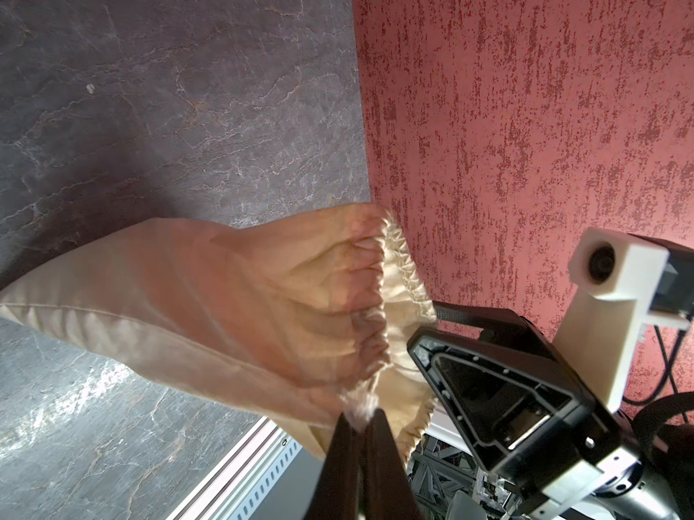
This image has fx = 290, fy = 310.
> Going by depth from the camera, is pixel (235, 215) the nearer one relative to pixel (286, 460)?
Yes
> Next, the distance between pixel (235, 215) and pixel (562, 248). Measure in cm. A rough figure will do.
59 cm
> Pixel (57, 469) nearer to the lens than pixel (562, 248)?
Yes
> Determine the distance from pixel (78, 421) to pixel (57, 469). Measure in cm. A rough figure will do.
4 cm
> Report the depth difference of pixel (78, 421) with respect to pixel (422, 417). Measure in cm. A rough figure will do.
11 cm
